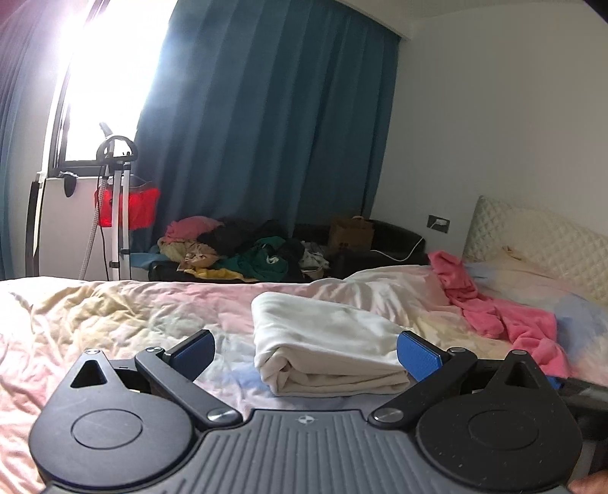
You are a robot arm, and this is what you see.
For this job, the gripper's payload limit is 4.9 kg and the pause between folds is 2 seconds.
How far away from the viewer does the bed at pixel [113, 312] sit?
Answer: 54.4 centimetres
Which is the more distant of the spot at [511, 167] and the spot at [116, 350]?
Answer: The spot at [511, 167]
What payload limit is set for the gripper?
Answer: 4.9 kg
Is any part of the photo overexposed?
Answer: Yes, the window at the upper left is washed out to bright white.
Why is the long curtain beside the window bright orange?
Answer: The curtain beside the window is actually blue, not orange.
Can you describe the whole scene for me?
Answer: This is a bedroom seen from a gripper, whose dark jaws fill the bottom of the view. A folded white cloth lies on a bed with pastel bedding, and a crumpled pink cloth is to its right. Behind the bed are a pile of clothes, a blue curtain and a bright window.
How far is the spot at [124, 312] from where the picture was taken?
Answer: 55.4 centimetres
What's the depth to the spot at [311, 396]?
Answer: 43.7 centimetres
